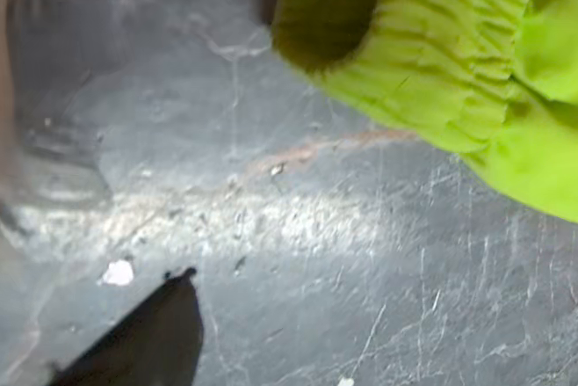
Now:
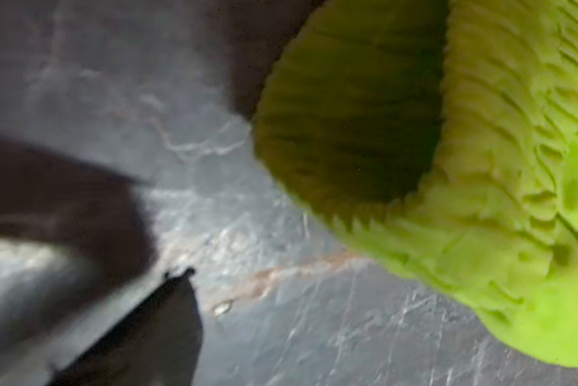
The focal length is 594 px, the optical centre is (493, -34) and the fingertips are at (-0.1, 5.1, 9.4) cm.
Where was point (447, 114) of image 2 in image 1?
out of view
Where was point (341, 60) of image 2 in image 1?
out of view
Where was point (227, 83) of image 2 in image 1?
[250, 3]
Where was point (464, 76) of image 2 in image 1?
out of view
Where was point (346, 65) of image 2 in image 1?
out of view
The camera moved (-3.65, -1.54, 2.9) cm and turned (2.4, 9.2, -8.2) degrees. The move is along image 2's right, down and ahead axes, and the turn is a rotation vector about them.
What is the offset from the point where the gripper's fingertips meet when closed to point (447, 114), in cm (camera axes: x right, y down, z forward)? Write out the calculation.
Match in image 1: out of view, so can't triangulate
Depth by eye: about 9.5 cm
Right of the camera: about -0.7 cm
Down from the camera: about 2.2 cm
From the fingertips = (right, down, depth) - fingertips = (-0.7, 2.2, 9.5) - (-0.1, 5.1, 9.4) = (-0.6, -2.9, 0.1) cm
Would the fingertips close on that exact spot? no
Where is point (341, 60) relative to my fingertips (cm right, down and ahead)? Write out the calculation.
Match in image 1: out of view, so can't triangulate
Depth by eye: about 10.8 cm
Right of the camera = (x - centre x) * depth / focal length = (341 - 493) * 10.8 / 594 = -2.8 cm
Down from the camera = (y - centre y) * depth / focal length = (60 - (-34)) * 10.8 / 594 = 1.7 cm
From the fingertips = (right, down, depth) - fingertips = (-2.8, 1.7, 10.8) - (-0.1, 5.1, 9.4) = (-2.7, -3.4, 1.4) cm
Would the fingertips close on that exact spot? no
